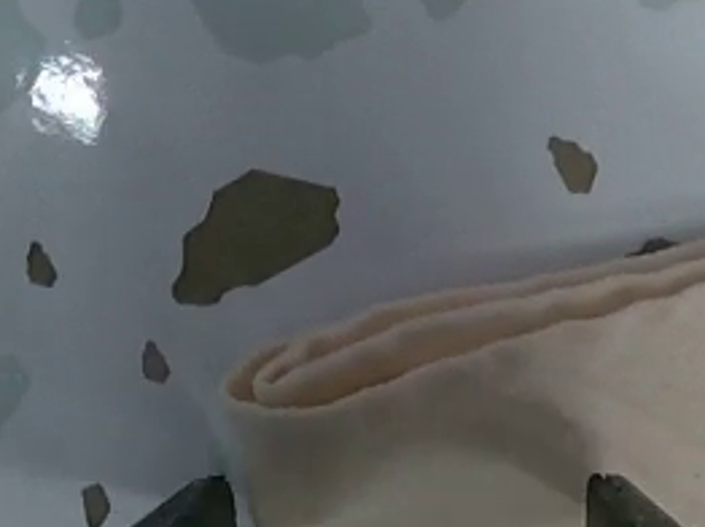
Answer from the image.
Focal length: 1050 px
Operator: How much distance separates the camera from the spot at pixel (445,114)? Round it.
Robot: 13 centimeters
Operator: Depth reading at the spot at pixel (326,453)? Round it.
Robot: 15 centimeters
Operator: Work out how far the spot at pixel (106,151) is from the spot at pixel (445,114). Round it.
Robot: 4 centimeters
